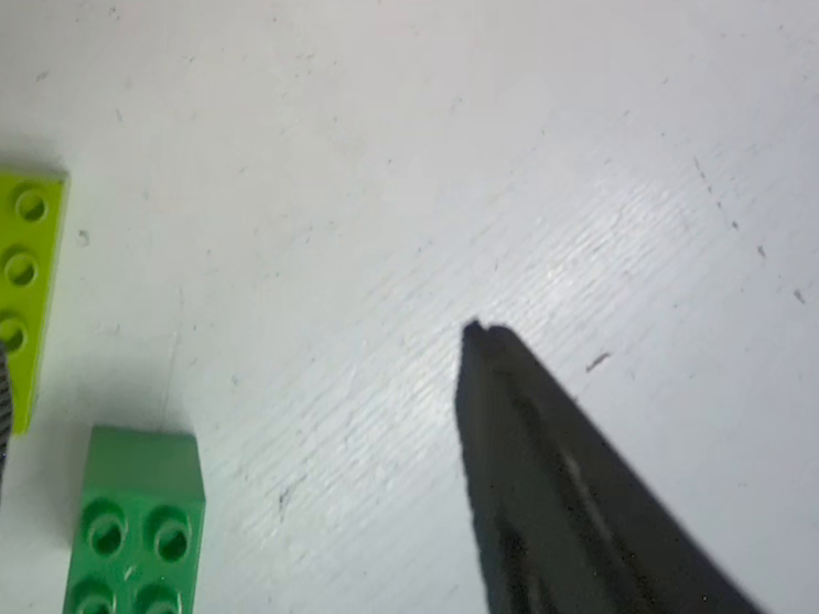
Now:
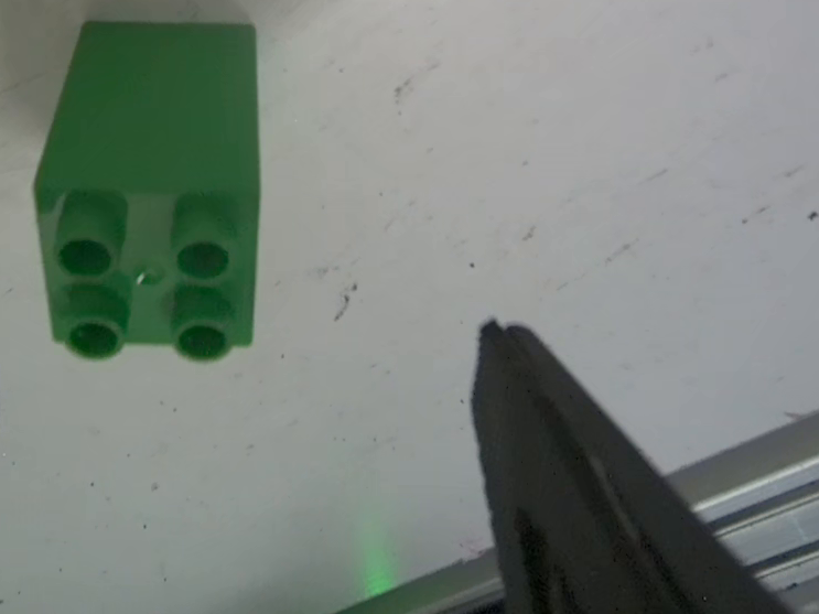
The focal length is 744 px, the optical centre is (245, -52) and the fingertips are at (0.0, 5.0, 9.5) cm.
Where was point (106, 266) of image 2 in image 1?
[113, 551]
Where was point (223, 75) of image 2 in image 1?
[179, 457]
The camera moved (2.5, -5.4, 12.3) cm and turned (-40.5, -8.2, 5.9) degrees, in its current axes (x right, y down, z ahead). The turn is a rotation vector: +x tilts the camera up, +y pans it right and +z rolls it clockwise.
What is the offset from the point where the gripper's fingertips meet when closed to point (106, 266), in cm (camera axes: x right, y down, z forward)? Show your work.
Match in image 1: (113, 551)
Lens distortion: small, but non-square pixels can throw off triangulation
Depth ≈ 10.3 cm
Right of the camera ≈ -1.9 cm
Down from the camera ≈ 4.1 cm
From the fingertips = (right, down, depth) - fingertips = (-1.9, 4.1, 10.3) - (0.0, 5.0, 9.5) = (-1.9, -0.9, 0.8) cm
Would closing now pinch that exact spot? maybe
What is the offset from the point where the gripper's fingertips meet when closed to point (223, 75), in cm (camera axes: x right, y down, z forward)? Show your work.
Match in image 1: (179, 457)
Lens distortion: small, but non-square pixels can throw off triangulation
Depth ≈ 12.3 cm
Right of the camera = (x - centre x) * depth / focal length = (223 - 245) * 12.3 / 744 = -0.4 cm
Down from the camera = (y - centre y) * depth / focal length = (75 - (-52)) * 12.3 / 744 = 2.1 cm
From the fingertips = (right, down, depth) - fingertips = (-0.4, 2.1, 12.3) - (0.0, 5.0, 9.5) = (-0.4, -2.9, 2.8) cm
Would closing now pinch that exact spot? no
